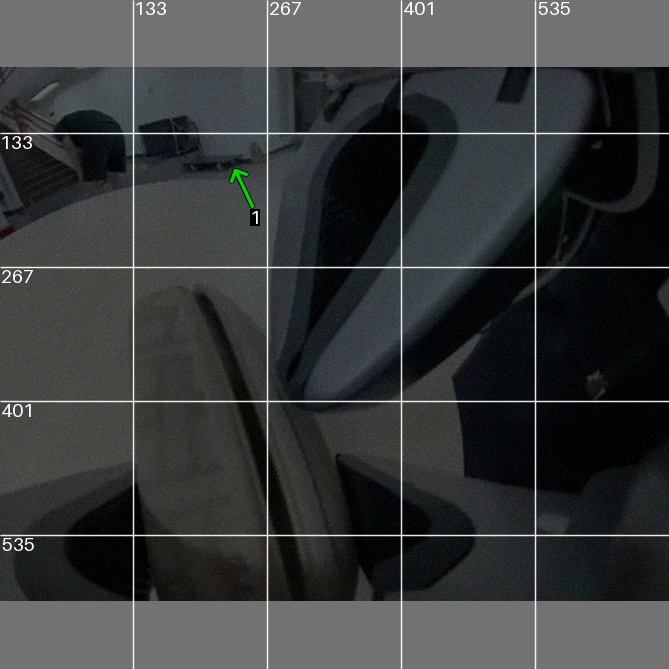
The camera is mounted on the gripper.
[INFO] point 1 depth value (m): 3.41
